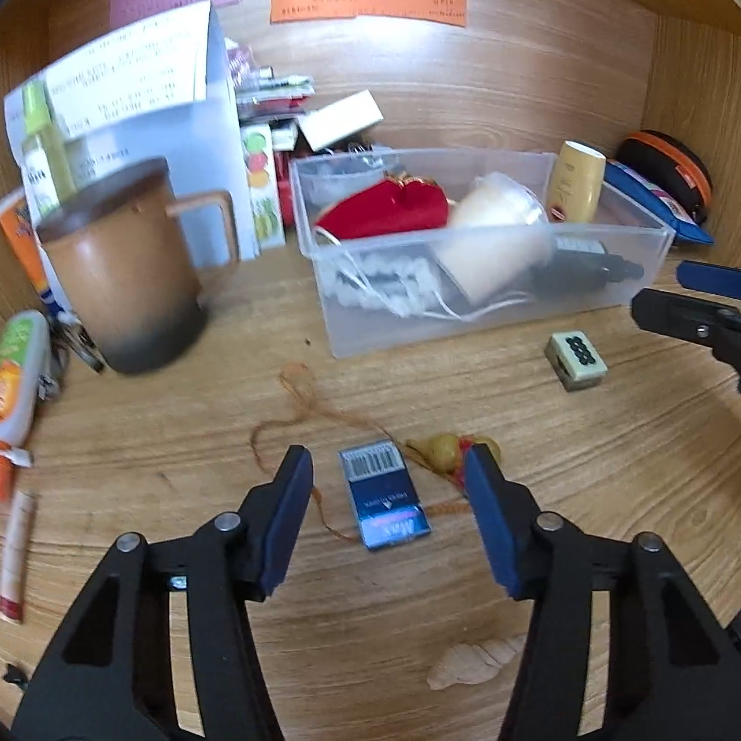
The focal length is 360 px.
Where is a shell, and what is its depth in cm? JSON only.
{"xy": [474, 660], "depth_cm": 9.4}
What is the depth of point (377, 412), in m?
0.177
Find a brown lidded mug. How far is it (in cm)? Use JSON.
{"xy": [125, 273], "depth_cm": 14.2}
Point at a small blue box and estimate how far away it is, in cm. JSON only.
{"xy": [385, 496], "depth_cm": 13.9}
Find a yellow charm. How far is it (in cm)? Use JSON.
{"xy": [451, 452], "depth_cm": 14.5}
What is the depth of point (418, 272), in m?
0.168
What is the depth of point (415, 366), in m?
0.199
